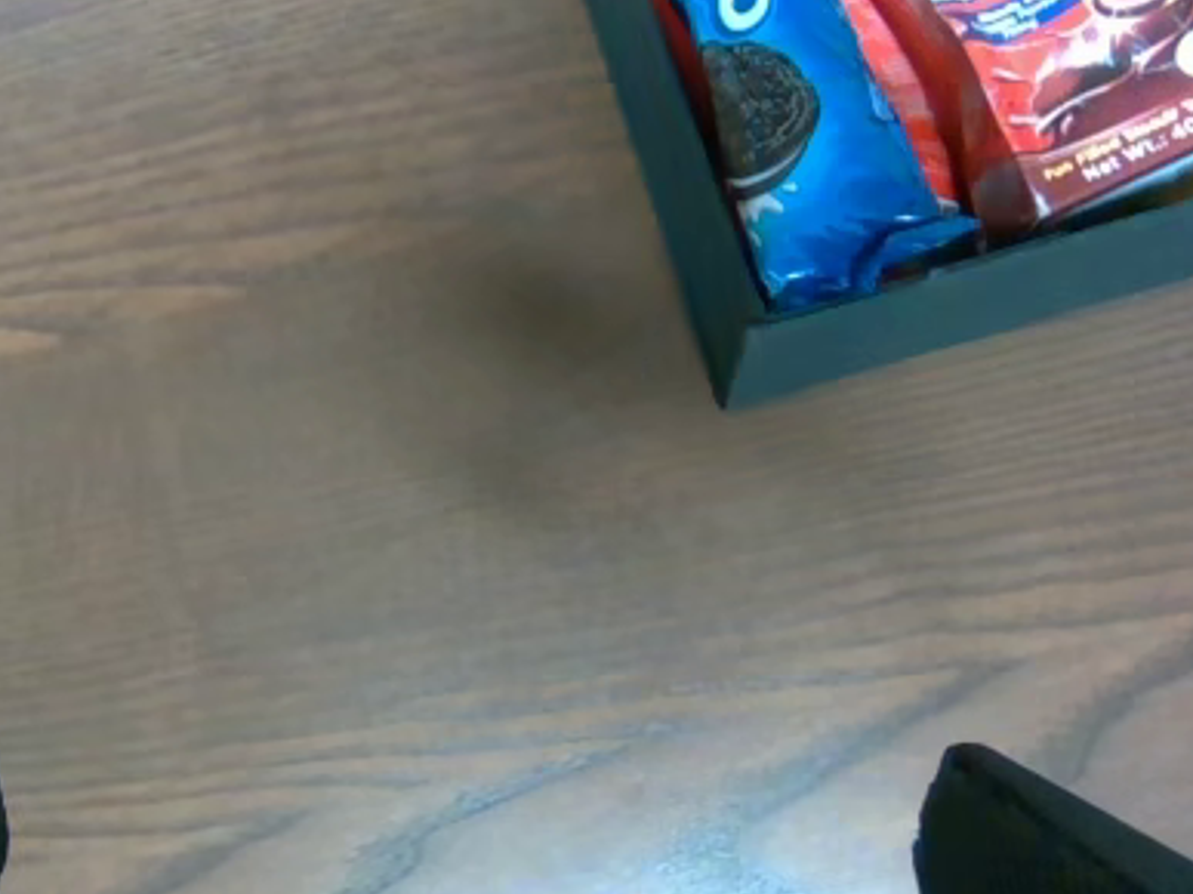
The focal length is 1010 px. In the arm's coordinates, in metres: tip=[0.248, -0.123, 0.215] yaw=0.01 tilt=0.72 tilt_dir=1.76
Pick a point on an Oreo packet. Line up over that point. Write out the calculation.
Oreo packet: at (846, 220)
Going straight down, the gripper lands at: (558, 728)
Error right in the image ≈ 0.075 m
Error up in the image ≈ 0.120 m
Image right, in the arm's axes = (cos(yaw), sin(yaw)) = (cos(0.01), sin(0.01)) = (1.000, 0.010)
Image up, in the arm's axes = (-sin(yaw), cos(yaw)) = (-0.010, 1.000)
Move = error right * image right + error up * image up = 0.075 * (1.000, 0.010) + 0.120 * (-0.010, 1.000) = (0.074, 0.121) m
Goal = tip + move = (0.248, -0.123) + (0.074, 0.121) = (0.322, -0.002) m
Length of the move = sqrt(0.074^2 + 0.121^2) = 0.142 m
Lined up to begin with (within 0.02 m)? 0.142 >= 0.02, so no
